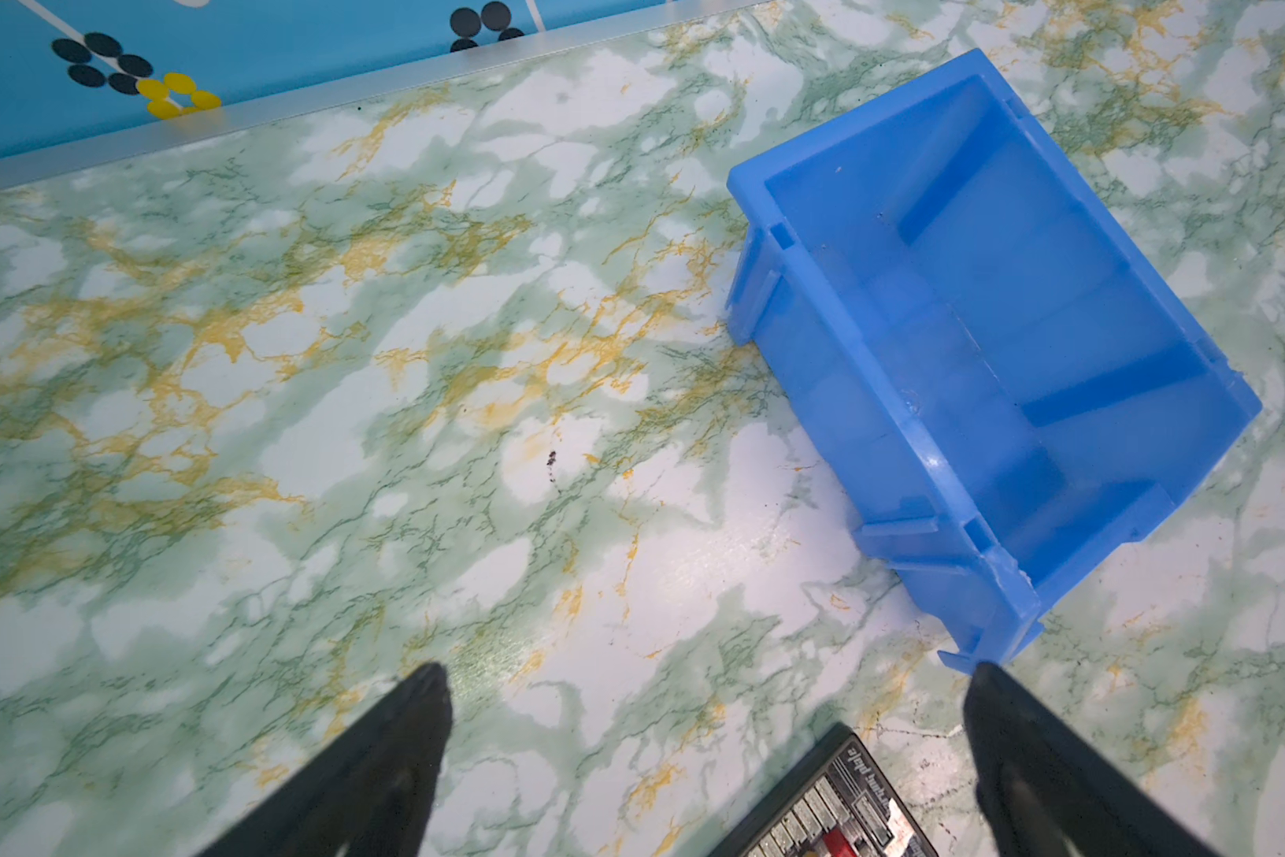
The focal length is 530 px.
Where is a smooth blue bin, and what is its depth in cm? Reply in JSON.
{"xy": [1020, 402], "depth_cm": 33.5}
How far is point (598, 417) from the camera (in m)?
0.304
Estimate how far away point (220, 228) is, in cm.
30.1
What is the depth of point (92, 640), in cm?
24.5
